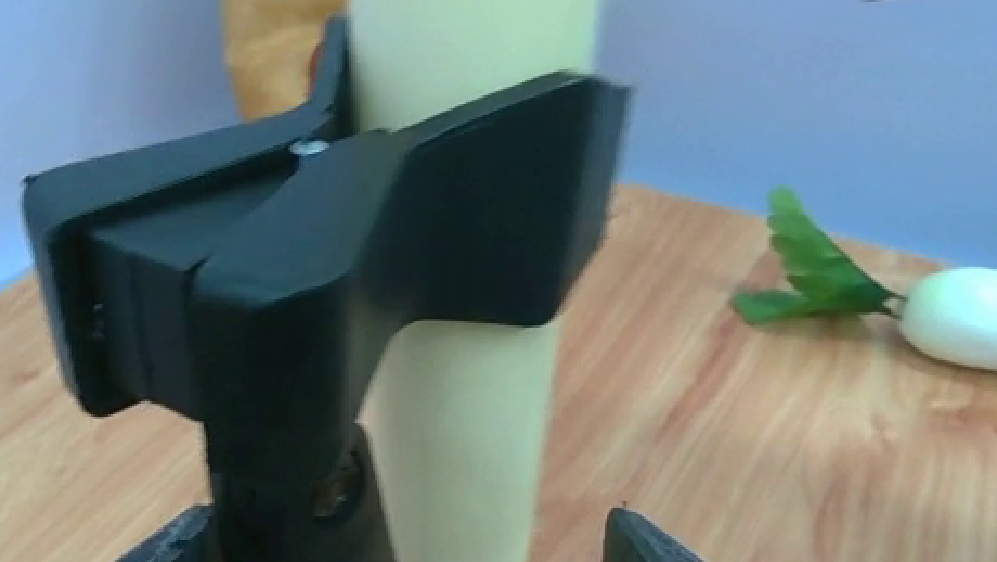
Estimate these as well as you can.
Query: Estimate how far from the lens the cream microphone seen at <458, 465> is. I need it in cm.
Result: I'd say 16 centimetres.
